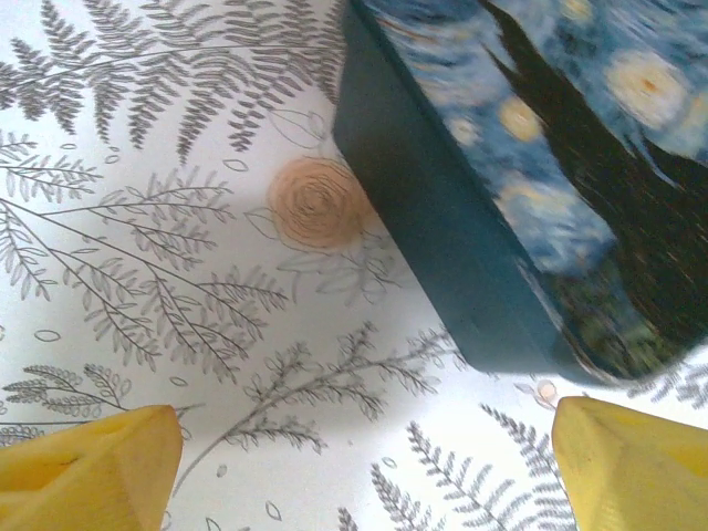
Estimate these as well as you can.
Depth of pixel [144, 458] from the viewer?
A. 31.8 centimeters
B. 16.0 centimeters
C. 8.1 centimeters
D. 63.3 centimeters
C

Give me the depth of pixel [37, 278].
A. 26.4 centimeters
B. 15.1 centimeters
B

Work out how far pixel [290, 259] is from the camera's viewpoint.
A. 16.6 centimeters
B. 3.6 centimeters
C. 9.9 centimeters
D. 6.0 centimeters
A

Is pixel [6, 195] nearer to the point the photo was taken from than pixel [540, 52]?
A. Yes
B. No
B

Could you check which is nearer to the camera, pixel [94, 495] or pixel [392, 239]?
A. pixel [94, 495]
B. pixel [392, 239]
A

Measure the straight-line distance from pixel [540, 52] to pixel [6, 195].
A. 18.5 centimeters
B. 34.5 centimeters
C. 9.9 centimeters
A

